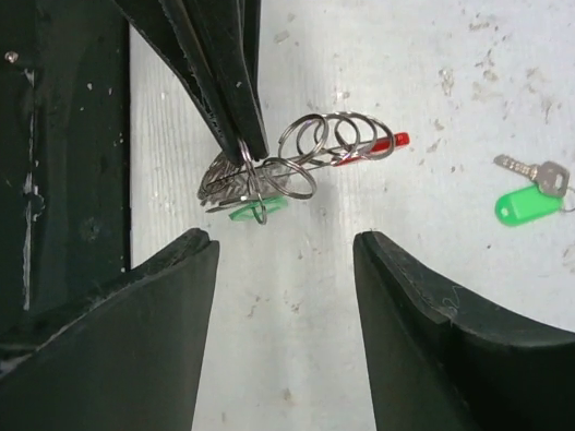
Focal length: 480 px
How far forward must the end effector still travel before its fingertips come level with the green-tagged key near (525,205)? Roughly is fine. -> 12 centimetres
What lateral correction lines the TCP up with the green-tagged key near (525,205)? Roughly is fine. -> right 16 centimetres
